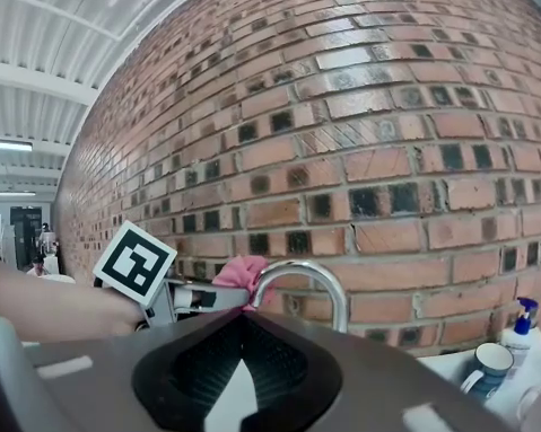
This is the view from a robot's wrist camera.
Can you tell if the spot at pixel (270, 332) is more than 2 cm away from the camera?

yes

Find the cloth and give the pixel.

(243, 272)

